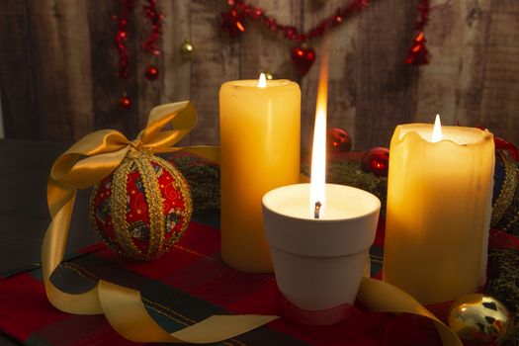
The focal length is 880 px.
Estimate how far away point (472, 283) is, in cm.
60.9
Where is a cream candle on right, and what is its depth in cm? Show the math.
Pixel: (437, 211)
Endpoints: (431, 302), (445, 128)
Size in pixels = √((445 - 431)² + (302 - 128)²) = 175 px
True size ≈ 11.8 cm
Distance from the camera = focal length × true size / size in pixels = 880 × 11.8 / 175 = 59.3 cm
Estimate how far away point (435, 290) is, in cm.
60.5
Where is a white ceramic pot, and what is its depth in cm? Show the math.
Pixel: (320, 245)
Endpoints: (321, 323), (326, 184)
Size in pixels = √((326 - 321)² + (323 - 184)²) = 139 px
True size ≈ 9.1 cm
Distance from the camera = focal length × true size / size in pixels = 880 × 9.1 / 139 = 57.6 cm
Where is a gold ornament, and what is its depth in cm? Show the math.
Pixel: (141, 206)
Endpoints: (129, 257), (153, 155)
Size in pixels = √((153 - 129)² + (257 - 155)²) = 105 px
True size ≈ 8.0 cm
Distance from the camera = focal length × true size / size in pixels = 880 × 8.0 / 105 = 67.0 cm
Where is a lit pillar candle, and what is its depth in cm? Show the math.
Pixel: (255, 161)
Endpoints: (241, 268), (263, 76)
Size in pixels = √((263 - 241)² + (268 - 76)²) = 193 px
True size ≈ 14.7 cm
Distance from the camera = focal length × true size / size in pixels = 880 × 14.7 / 193 = 67.0 cm
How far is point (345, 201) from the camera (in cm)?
62.0
